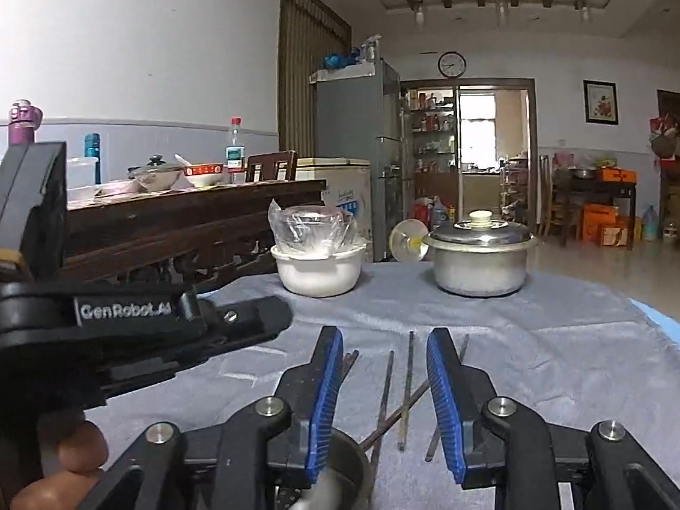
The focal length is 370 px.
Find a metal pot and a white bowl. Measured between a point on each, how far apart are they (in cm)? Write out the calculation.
Metal pot: pixel (479, 256), depth ≈ 60.6 cm
White bowl: pixel (319, 278), depth ≈ 64.1 cm
Gap in the image plane ≈ 27.7 cm
Depth gap = 64.1 - 60.6 = 3.5 cm
Total distance = √(gap in the image plane² + depth gap²) = √(27.7² + 3.5²) = 27.9 cm
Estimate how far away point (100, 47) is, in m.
1.123
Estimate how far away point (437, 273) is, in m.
0.694
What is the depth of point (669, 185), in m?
3.786
